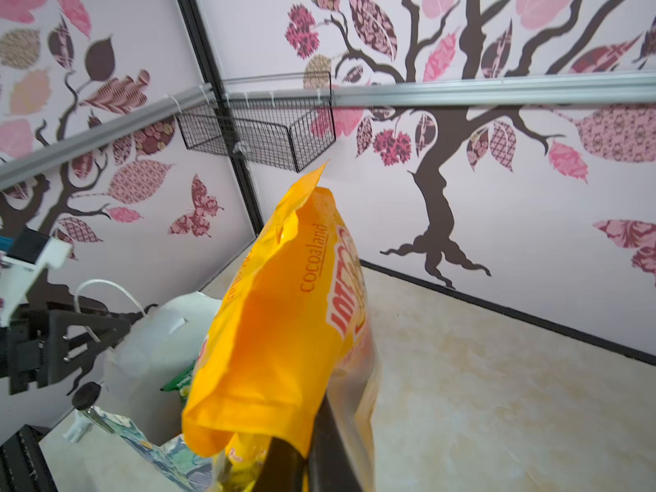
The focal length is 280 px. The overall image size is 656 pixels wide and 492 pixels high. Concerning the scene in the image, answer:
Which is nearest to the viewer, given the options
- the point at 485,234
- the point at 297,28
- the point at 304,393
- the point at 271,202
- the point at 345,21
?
the point at 304,393

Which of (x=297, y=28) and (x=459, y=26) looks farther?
(x=297, y=28)

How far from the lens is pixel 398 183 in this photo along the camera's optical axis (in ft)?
2.113

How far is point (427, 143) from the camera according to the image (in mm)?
562

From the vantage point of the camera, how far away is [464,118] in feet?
1.658

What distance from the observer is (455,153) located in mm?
549

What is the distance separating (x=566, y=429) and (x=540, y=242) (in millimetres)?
290

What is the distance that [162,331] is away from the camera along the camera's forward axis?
41.2 centimetres

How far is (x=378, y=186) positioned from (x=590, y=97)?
0.370m

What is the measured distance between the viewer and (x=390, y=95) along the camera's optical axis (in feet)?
1.667

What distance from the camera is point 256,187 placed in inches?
35.82

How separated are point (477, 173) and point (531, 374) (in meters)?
0.354

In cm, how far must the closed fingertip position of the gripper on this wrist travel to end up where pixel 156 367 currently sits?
42.4

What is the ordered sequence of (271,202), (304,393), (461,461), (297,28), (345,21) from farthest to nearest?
1. (271,202)
2. (297,28)
3. (345,21)
4. (461,461)
5. (304,393)

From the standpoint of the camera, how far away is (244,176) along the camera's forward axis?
86.5 centimetres

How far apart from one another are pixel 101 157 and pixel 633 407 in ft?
3.460

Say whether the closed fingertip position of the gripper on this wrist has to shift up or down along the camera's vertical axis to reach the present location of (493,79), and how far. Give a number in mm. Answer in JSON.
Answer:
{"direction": "up", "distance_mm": 291}

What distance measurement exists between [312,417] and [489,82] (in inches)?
20.20

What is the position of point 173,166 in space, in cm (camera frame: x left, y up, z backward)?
(41.2, 19.7, -68.8)

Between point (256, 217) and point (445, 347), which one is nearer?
point (445, 347)

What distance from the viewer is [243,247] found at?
97.8cm

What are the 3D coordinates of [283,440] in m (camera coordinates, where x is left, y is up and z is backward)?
(0.011, -0.042, -0.065)

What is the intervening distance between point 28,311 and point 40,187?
0.374 metres

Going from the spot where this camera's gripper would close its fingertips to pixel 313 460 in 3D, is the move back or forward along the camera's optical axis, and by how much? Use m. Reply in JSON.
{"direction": "back", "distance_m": 0.033}

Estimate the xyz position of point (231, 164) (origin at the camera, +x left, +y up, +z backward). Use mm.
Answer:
(310, 244, -844)

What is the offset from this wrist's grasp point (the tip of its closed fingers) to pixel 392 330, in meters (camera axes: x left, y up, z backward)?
(-0.148, -0.127, -0.532)

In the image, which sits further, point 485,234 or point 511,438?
point 485,234
